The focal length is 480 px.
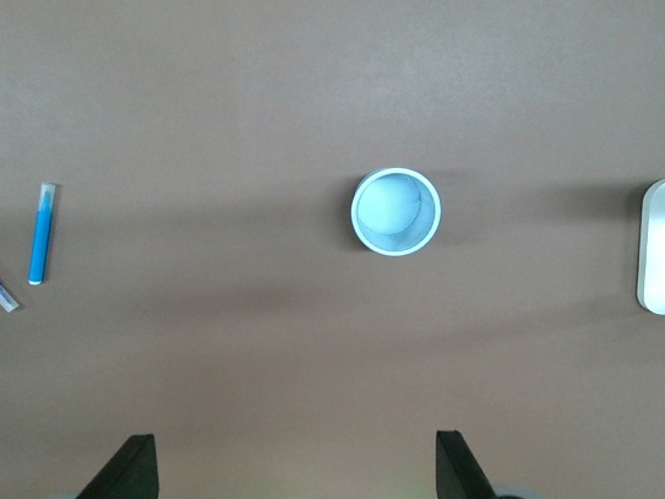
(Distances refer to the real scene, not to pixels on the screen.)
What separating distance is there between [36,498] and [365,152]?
2.286ft

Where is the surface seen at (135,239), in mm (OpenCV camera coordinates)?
(-248, -12, 592)

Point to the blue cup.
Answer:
[396, 211]

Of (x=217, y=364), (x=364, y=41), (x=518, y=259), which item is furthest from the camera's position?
(x=217, y=364)

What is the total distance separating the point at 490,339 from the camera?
618mm

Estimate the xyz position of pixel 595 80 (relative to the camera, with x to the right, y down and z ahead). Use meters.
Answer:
(0.299, -0.192, 0.543)

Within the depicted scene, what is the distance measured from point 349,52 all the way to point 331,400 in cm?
44.0

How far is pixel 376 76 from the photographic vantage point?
545 mm

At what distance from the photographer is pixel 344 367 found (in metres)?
0.630

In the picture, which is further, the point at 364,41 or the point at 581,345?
the point at 581,345

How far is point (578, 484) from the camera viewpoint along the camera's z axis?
0.667 metres

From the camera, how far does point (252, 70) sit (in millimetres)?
545

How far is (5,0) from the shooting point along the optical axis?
1.739 feet

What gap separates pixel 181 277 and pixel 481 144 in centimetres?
40.3

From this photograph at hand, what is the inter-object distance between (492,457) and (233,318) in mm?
415

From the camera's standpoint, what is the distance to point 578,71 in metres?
0.541

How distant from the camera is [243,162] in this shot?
56.9 centimetres

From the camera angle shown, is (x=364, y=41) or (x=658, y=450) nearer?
(x=364, y=41)
